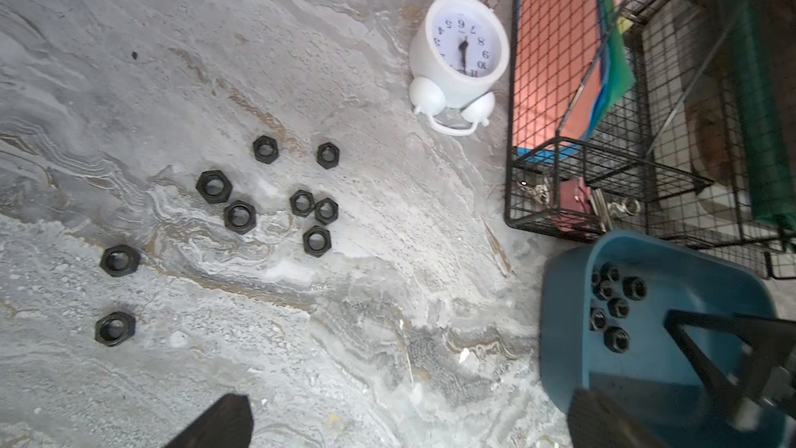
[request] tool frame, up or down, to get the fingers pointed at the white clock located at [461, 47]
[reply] It's up.
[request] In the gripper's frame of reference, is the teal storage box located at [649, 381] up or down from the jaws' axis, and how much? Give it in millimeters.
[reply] Shift 211mm down.
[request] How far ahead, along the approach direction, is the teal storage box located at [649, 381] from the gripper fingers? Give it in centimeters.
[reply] 17.0cm or so.
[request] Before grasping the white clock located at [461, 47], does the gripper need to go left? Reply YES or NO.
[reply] NO.
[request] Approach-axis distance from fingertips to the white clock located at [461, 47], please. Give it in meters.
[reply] That'd be 0.281m.
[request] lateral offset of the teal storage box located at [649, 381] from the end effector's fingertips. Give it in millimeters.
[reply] From here, 242mm to the right.
